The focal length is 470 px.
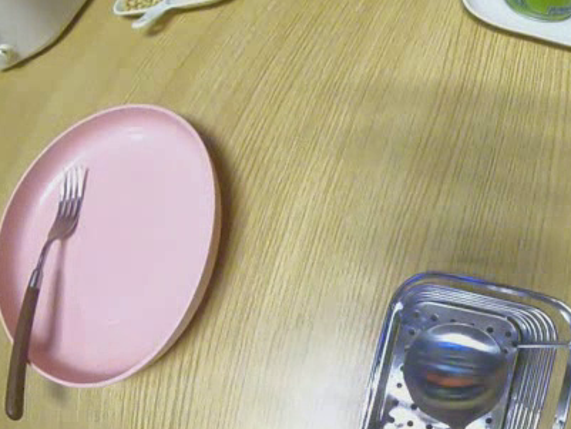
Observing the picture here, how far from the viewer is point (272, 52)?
0.35 meters

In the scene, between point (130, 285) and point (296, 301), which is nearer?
point (296, 301)

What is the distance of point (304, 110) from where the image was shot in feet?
1.06

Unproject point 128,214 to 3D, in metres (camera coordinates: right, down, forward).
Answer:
(-0.114, -0.005, 0.324)

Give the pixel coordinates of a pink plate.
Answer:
[137, 243]

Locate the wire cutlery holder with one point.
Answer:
[551,365]

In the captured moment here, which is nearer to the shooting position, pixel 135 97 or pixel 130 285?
pixel 130 285

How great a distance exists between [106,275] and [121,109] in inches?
5.25

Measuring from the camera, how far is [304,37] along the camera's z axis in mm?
354

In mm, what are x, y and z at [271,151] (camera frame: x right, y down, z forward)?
(-12, -48, 317)

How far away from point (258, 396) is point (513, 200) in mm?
207

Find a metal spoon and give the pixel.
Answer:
(456, 374)

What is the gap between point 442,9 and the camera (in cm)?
33.6

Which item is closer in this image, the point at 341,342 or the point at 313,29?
the point at 341,342

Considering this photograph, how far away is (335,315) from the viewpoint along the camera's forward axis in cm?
26.4

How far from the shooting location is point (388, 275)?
0.26 m

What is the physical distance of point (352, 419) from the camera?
0.24 m

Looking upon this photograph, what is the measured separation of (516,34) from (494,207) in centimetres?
17.3

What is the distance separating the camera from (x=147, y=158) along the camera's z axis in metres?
0.33

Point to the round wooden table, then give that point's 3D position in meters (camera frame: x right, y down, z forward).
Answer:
(392,127), at (0.066, -0.067, 0.300)

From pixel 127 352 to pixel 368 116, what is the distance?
0.774 ft

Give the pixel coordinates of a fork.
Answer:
(63, 221)
